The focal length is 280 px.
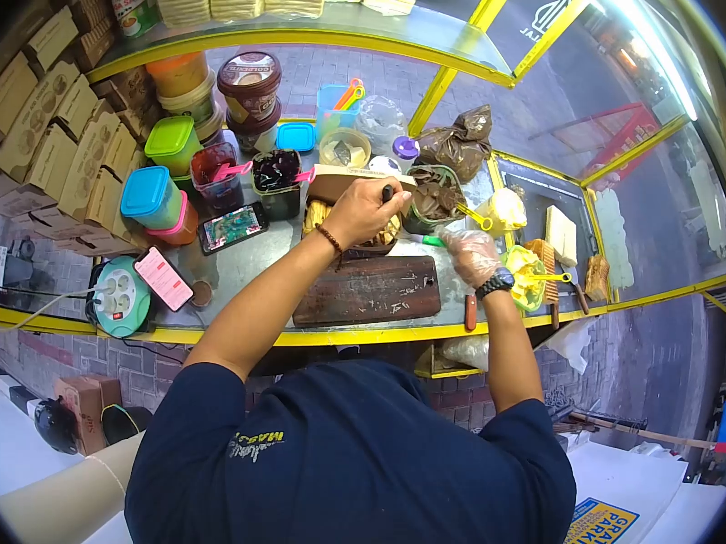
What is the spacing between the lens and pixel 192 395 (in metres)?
0.23

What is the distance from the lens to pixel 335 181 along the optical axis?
518 millimetres

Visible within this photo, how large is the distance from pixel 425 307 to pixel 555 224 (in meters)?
0.61

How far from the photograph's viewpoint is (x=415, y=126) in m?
0.69

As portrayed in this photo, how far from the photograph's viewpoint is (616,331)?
80.33 inches

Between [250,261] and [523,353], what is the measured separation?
570 mm

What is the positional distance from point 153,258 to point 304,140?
1.548 ft

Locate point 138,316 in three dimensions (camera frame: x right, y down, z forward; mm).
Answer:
(-478, 91, 448)

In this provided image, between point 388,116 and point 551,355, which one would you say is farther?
point 551,355

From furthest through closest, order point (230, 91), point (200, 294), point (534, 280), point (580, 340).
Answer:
point (580, 340), point (534, 280), point (200, 294), point (230, 91)

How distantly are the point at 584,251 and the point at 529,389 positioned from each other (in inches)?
33.45

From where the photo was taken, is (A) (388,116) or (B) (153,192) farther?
(A) (388,116)

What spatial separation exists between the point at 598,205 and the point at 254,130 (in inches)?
52.38

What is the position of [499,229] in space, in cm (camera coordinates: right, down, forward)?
(35.1, -11.0, 65.5)

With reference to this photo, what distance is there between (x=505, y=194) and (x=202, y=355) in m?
0.75

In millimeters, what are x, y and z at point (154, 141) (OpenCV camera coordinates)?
(-399, -254, 380)

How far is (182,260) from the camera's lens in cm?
54.5

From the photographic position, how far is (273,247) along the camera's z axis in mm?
600

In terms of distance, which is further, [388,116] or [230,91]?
[388,116]

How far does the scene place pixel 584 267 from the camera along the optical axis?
846 mm

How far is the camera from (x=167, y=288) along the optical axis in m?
0.46

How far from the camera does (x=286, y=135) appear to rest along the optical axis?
26.13 inches

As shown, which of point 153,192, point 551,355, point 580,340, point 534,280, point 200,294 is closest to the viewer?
point 153,192
